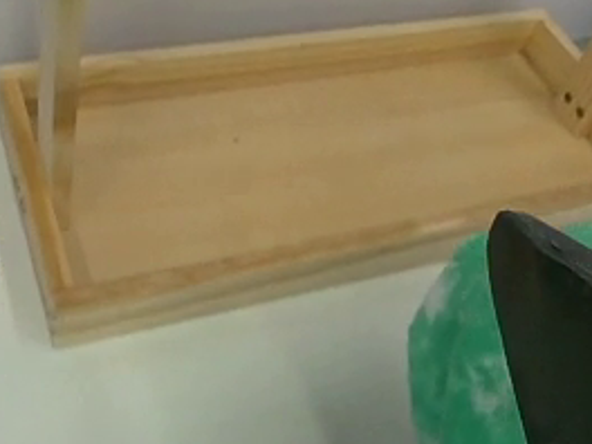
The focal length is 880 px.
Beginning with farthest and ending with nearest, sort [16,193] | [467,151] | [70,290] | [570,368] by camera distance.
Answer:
[467,151] → [16,193] → [70,290] → [570,368]

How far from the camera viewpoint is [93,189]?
69.9 centimetres

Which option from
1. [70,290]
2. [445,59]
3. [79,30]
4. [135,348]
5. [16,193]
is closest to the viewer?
[79,30]

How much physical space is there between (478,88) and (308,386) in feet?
1.287

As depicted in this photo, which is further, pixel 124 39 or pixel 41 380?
pixel 124 39

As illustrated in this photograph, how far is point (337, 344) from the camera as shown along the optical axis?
0.674m

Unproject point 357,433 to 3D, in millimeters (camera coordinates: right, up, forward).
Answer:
(42, -146, 635)

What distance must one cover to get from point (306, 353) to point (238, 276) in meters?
0.080

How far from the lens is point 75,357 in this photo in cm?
61.5

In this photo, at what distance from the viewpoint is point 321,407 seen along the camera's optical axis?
64.0 centimetres

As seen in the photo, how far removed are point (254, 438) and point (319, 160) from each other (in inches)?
10.42

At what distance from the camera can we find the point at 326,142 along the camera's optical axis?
0.794 m

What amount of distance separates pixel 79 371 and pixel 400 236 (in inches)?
10.22

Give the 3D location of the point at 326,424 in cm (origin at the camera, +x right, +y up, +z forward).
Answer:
(2.0, -14.0, 63.2)

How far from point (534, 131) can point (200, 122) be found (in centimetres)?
33.3

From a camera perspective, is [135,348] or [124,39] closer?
[135,348]

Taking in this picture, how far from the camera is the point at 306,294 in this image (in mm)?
693

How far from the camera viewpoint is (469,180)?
807 millimetres

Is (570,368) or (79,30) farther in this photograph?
(79,30)

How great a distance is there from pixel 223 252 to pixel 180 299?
0.255 feet

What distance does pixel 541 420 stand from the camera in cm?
13.0

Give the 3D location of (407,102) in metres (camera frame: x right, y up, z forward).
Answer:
(0.107, 0.117, 0.852)

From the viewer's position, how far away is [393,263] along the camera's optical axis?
27.98 inches
